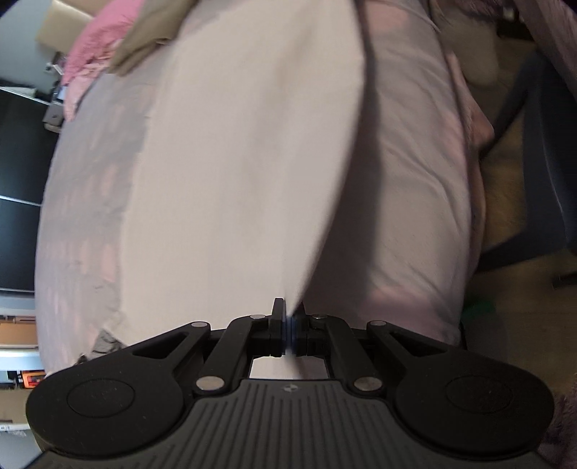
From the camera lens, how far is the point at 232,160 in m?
0.248

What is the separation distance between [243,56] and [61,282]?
2.511 ft

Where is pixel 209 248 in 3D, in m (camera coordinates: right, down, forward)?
(-0.076, 0.007, 0.247)

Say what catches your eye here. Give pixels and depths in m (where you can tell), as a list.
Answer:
- white garment [238, 173]: 0.241 m
- pink cloth [92, 51]
- pale dotted bed cover [408, 180]: 0.173 m
- beige cloth [152, 40]: 0.405 m

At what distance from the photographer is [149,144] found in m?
0.339

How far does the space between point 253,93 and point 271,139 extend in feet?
0.226

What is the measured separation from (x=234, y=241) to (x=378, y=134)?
147 millimetres

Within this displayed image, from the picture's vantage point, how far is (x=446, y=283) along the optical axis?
15.8 centimetres

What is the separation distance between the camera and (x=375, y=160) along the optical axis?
18.2cm

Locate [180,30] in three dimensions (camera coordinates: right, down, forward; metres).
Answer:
(-0.230, -0.445, 0.405)

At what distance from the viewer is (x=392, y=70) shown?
184 millimetres

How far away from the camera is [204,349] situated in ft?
0.282

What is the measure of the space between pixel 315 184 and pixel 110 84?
848mm

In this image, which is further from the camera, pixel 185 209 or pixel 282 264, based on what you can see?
pixel 185 209

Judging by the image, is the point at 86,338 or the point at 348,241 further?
the point at 86,338

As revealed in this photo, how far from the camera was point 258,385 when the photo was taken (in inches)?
2.37

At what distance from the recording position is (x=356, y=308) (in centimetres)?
18.0

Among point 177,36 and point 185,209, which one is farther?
point 177,36
